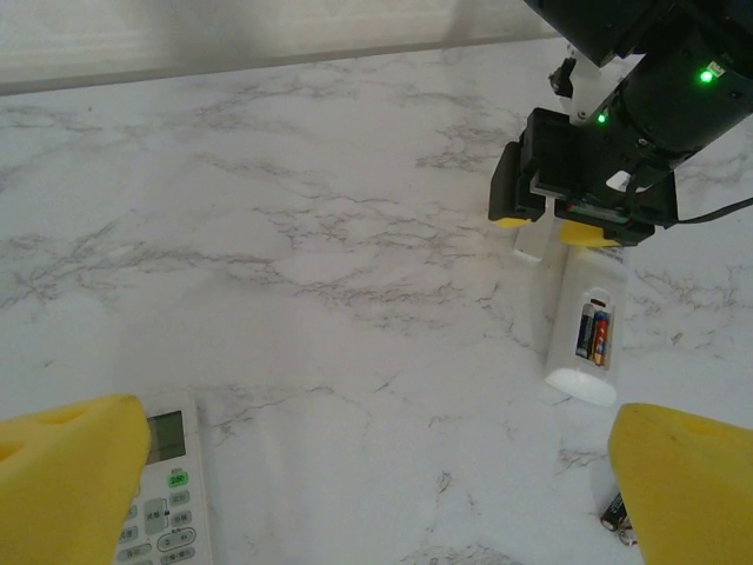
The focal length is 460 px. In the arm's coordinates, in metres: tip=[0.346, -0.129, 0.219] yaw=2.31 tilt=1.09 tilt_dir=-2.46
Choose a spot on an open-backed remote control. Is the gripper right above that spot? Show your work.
Open-backed remote control: pixel (575, 374)
Going straight down, the gripper lands at: (335, 520)
Gap right in the image ≈ 0.159 m
Gap up in the image ≈ 0.092 m
Image right, in the arm's axes = (cos(yaw), sin(yaw)) = (cos(2.31), sin(2.31)) = (-0.674, 0.739)
Image up, in the arm's axes = (-sin(yaw), cos(yaw)) = (-0.739, -0.674)
Move = gap right · image right + gap up · image up = 0.159 · (-0.674, 0.739) + 0.092 · (-0.739, -0.674) = (-0.175, 0.055) m
New position = tip + move = (0.346, -0.129) + (-0.175, 0.055) = (0.171, -0.074) m
Length of the move = √((-0.175)² + 0.055²) = 0.183 m
Lined up (within 0.02 m)? 0.183 ≥ 0.02, so no
